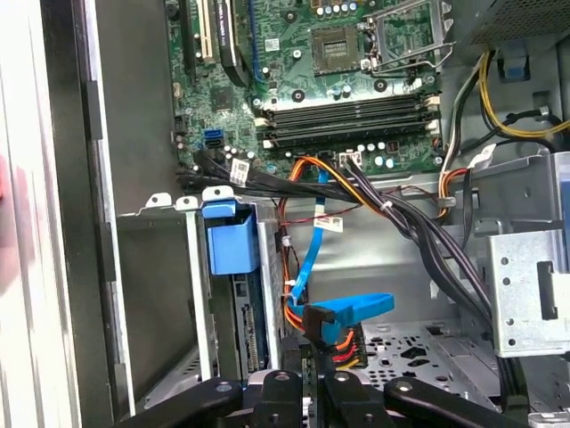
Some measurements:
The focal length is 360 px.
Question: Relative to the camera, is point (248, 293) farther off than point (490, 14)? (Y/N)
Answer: N

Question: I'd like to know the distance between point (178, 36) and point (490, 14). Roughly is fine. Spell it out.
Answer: twenty-seven centimetres

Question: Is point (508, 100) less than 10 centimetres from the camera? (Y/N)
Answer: N

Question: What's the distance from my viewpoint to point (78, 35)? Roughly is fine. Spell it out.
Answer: nineteen centimetres

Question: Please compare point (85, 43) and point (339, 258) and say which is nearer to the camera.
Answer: point (85, 43)

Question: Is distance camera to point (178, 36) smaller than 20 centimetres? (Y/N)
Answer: N

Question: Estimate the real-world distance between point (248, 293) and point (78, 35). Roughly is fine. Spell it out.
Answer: seventeen centimetres

